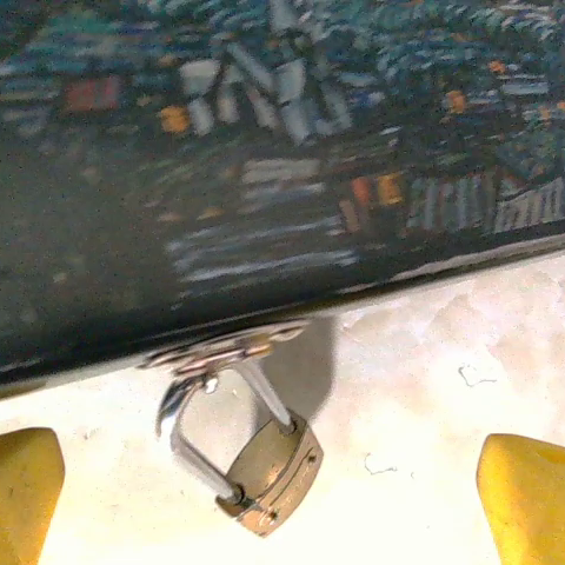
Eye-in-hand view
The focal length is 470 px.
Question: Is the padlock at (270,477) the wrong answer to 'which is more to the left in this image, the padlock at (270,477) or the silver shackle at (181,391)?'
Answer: yes

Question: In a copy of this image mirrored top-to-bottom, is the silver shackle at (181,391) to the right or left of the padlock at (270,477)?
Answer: left

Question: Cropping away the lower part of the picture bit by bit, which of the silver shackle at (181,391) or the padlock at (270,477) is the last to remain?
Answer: the silver shackle

